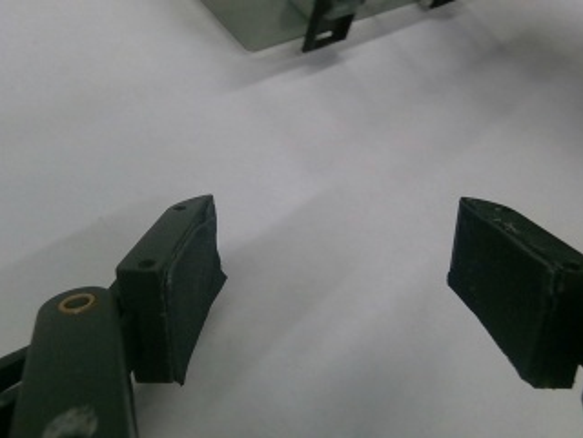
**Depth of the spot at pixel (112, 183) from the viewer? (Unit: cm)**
12.1 cm

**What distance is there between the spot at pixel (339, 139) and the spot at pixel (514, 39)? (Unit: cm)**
19.5 cm

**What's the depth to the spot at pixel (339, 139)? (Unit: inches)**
6.5 in

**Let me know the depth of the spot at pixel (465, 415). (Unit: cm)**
12.7 cm

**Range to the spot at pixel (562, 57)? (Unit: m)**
0.285 m

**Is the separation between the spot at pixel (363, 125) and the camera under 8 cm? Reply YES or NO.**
NO

